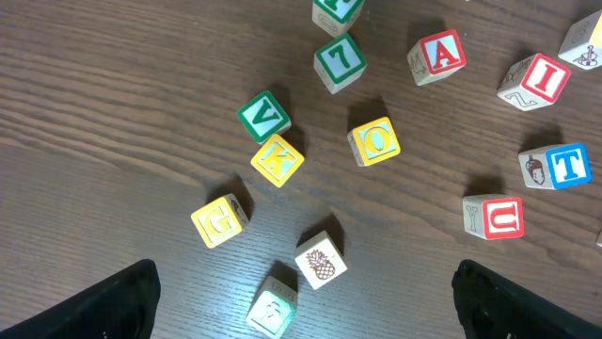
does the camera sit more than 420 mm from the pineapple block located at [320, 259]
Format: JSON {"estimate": false}
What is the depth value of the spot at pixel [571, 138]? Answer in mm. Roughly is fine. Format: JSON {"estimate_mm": 258}
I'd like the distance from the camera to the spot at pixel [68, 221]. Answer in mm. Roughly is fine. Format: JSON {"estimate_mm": 261}
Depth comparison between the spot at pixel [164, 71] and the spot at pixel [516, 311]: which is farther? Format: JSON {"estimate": "spot at pixel [164, 71]"}
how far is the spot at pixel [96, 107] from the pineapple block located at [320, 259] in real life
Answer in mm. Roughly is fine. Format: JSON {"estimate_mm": 228}
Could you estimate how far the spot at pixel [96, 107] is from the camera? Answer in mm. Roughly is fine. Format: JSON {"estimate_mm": 261}
